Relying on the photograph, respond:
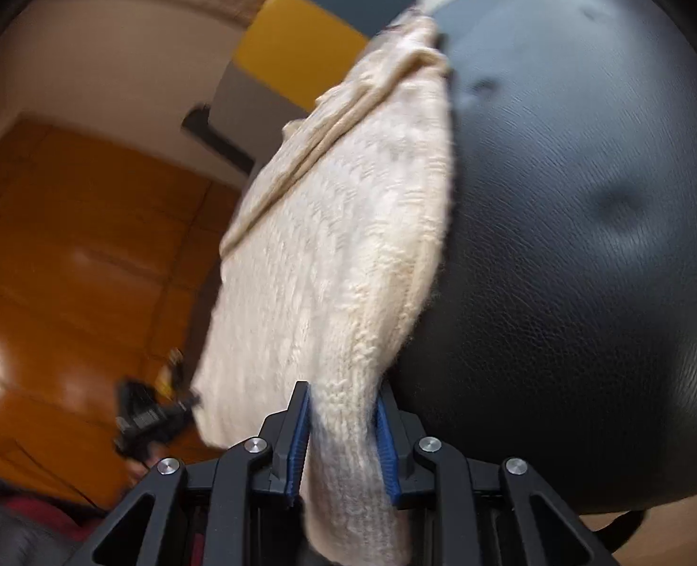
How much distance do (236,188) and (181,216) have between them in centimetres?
43.2

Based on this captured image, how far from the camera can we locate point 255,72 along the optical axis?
0.841m

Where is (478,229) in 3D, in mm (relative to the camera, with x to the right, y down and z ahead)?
(59, -25, 121)

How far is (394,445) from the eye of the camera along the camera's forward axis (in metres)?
0.076

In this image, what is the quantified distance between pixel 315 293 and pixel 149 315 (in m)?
1.324

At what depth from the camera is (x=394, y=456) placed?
0.235 feet

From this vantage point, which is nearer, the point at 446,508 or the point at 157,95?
the point at 446,508

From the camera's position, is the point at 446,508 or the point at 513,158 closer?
the point at 446,508

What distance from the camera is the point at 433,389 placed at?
110mm

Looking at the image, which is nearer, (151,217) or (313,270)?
(313,270)

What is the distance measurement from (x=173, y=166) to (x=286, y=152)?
1598 mm

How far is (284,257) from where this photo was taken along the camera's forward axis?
0.852 ft

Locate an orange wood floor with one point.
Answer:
(73, 274)

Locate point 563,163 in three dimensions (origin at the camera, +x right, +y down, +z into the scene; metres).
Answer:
(0.093, -0.054, 0.093)

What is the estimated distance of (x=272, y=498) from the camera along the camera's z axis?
2.33 inches

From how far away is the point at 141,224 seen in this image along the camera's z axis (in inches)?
49.16

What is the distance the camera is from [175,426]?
35.1 cm

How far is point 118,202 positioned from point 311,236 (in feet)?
5.309
